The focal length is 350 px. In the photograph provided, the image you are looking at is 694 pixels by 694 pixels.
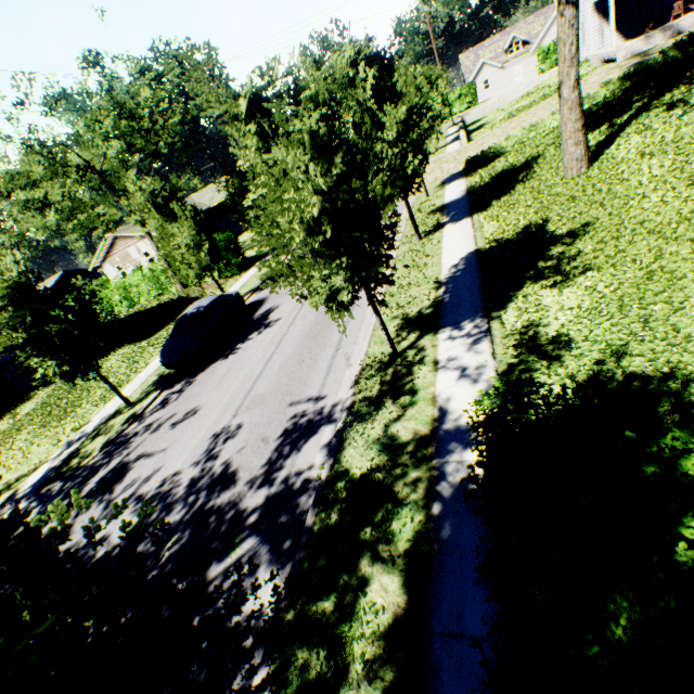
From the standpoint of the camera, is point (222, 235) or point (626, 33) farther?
point (626, 33)

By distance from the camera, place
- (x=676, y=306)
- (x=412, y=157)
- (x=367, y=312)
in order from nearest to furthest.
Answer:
(x=676, y=306) < (x=367, y=312) < (x=412, y=157)

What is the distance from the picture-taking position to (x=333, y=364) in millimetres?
9680

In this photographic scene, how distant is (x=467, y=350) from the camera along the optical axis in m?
7.52

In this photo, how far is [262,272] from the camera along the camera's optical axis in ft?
74.8

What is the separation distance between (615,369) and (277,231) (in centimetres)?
614

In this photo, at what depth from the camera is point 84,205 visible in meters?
20.8

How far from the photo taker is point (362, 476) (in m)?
5.98

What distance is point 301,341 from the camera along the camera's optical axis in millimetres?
11820

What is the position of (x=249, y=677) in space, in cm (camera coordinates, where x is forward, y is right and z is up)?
(254, -71, -241)

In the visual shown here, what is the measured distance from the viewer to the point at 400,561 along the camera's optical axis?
461 centimetres

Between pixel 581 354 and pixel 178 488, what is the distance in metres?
8.88

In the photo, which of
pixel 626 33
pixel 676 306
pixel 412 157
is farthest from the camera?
pixel 626 33

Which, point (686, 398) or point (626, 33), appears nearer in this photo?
point (686, 398)

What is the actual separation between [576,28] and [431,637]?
15.2 m

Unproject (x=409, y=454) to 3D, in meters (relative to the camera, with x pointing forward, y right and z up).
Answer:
(5.95, 1.07, -1.85)

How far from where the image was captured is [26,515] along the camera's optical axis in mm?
2117

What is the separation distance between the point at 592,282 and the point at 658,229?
2.03m

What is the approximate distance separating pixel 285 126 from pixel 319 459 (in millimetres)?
5808

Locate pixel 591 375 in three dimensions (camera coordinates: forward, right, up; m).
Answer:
(5.62, 3.96, -0.47)

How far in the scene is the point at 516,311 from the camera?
793cm

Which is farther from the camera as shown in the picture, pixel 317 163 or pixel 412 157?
pixel 412 157

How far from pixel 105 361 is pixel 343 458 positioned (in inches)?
756
